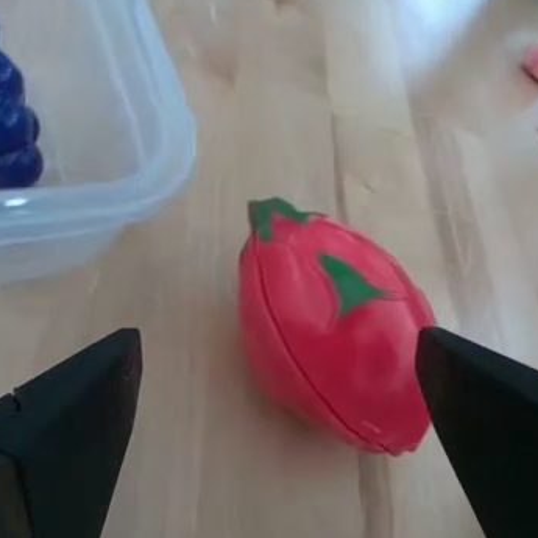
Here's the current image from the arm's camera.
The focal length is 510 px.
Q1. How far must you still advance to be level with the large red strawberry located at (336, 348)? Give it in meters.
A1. About 0.009 meters

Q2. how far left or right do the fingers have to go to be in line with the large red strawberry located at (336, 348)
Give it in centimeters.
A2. Right by 1.3 centimeters

